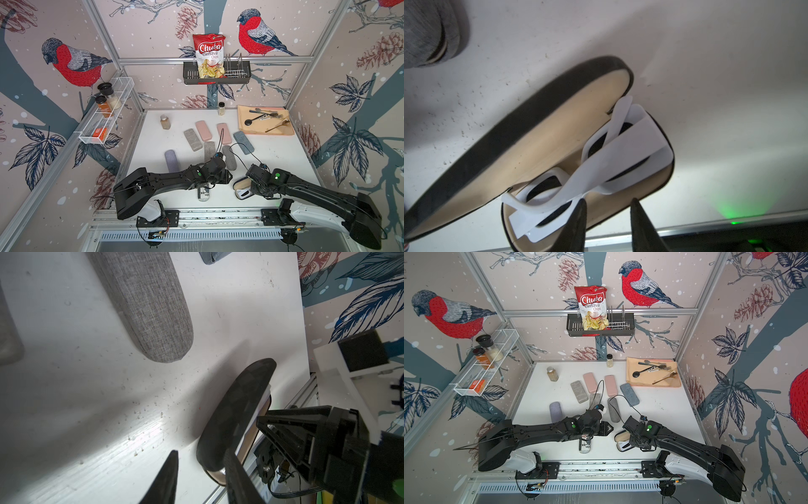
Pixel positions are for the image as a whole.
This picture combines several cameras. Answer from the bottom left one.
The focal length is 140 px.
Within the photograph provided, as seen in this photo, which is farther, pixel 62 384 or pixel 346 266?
pixel 346 266

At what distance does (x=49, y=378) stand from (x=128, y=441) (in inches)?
3.09

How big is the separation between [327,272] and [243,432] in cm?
54.5

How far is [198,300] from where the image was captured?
0.19 m

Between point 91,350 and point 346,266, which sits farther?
point 346,266

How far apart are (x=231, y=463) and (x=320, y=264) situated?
0.60 meters

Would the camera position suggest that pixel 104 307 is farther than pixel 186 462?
No

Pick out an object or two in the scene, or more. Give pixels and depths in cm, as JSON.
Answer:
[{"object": "lid", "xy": [236, 408], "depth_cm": 16.0}]

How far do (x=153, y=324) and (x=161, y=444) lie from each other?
4.67 inches

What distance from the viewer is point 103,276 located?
125 mm

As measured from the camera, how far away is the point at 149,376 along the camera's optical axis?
150mm

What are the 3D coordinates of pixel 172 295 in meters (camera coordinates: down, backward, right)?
(-0.067, -0.126, -0.026)

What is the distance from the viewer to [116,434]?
5.18 inches

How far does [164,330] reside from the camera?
123 millimetres

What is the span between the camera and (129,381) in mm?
138

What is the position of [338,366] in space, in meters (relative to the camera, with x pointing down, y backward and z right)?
(-0.008, -0.123, 0.120)

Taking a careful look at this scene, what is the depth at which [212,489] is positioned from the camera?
20.5 centimetres

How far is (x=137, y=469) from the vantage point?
0.466 feet
